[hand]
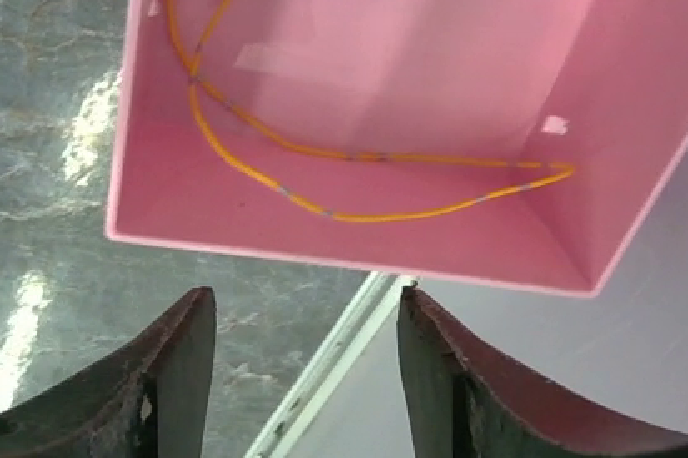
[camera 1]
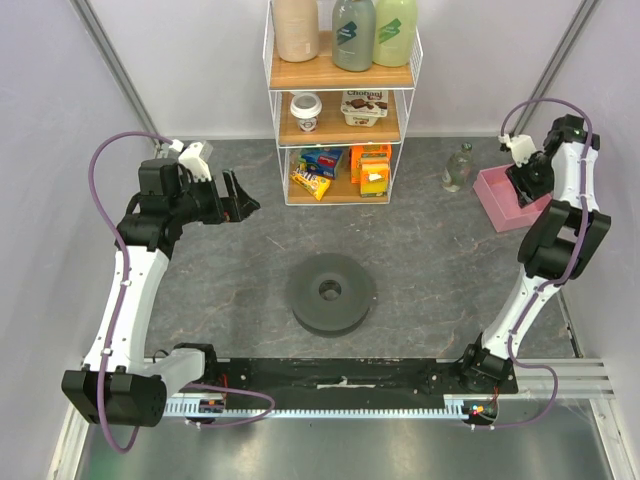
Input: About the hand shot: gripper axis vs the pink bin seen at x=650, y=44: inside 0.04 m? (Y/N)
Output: N
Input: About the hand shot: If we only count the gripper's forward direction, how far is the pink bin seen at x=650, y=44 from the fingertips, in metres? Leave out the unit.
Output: 0.083
